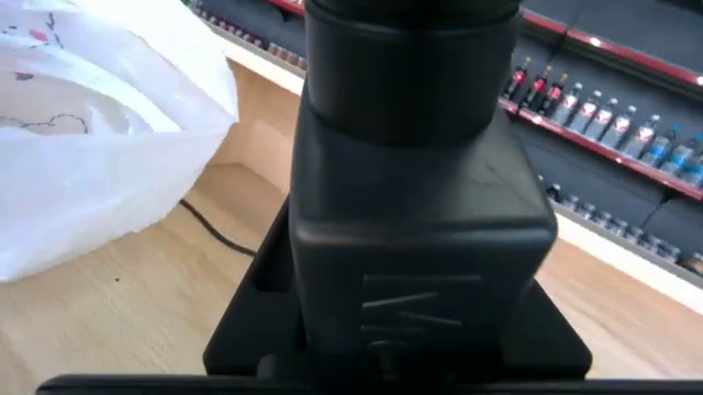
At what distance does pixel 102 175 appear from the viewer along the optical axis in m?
0.223

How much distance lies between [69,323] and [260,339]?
208mm

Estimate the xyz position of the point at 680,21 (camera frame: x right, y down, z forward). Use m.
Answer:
(1.261, -0.677, 1.358)

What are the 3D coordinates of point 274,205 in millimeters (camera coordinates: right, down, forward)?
(-105, 11, 494)

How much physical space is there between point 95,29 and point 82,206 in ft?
0.706

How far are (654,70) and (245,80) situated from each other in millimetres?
1620

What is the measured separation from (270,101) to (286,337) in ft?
1.652

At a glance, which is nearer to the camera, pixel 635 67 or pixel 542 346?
pixel 542 346

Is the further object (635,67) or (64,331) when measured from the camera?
(635,67)

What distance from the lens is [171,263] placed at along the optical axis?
298 millimetres

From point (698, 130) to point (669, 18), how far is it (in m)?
0.448

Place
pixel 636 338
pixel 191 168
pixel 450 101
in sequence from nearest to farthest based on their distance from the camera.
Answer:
pixel 450 101 < pixel 191 168 < pixel 636 338

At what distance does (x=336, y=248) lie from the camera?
0.052 metres

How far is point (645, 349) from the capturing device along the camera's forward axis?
39.8 centimetres

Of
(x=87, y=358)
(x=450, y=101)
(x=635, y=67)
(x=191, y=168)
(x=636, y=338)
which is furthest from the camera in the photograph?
(x=635, y=67)

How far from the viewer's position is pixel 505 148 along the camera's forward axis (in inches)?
2.48

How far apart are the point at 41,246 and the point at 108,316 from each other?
0.188ft

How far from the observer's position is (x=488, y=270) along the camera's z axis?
0.055 m

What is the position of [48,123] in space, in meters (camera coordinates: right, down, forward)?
(-0.316, -0.078, 0.372)

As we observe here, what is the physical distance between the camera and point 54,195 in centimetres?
20.2

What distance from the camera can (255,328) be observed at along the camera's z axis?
0.237 ft

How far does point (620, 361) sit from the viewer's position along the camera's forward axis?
16.02 inches

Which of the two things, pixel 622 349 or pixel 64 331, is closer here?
pixel 64 331
